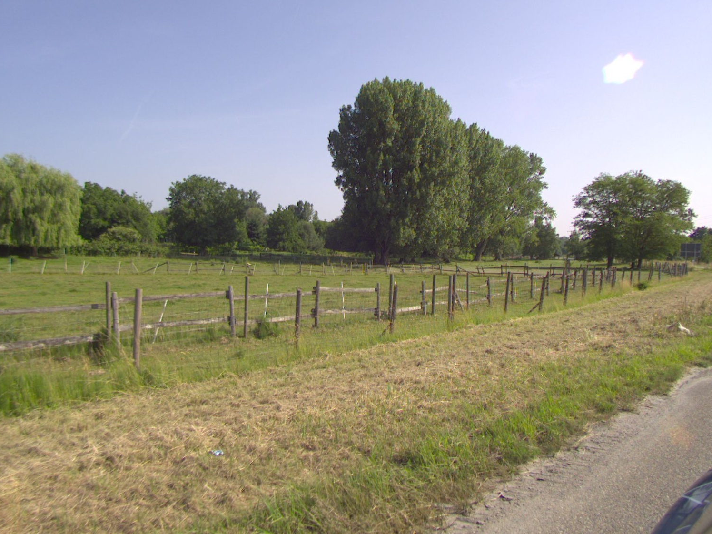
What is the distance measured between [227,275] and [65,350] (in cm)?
3885

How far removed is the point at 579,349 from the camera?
8.35m

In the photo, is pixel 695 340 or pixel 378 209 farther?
pixel 378 209

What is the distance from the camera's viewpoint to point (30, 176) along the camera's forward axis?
5544cm

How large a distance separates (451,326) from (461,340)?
7.72 ft

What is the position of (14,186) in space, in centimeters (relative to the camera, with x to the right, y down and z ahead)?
(-4129, -940, 5386)

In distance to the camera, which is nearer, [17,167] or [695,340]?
[695,340]

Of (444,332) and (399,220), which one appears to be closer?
(444,332)

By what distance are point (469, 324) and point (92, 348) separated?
30.0 ft

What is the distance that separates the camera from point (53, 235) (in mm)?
56009

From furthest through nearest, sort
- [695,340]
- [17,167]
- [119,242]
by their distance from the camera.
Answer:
[119,242], [17,167], [695,340]

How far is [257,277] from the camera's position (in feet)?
151

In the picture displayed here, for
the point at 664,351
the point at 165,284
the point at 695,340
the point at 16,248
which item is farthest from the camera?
the point at 16,248

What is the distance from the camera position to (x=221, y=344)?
11.0 meters

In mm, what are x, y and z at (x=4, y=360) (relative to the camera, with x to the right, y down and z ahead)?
(-6425, 1639, 8156)

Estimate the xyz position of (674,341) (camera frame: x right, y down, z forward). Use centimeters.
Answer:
(548, 124, 868)

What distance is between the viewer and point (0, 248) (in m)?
59.2

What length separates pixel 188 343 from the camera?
35.0ft

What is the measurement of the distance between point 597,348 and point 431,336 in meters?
3.86

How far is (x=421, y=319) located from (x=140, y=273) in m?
35.4

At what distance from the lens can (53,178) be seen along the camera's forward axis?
57.6m

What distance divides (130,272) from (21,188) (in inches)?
919

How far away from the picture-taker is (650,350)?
766cm
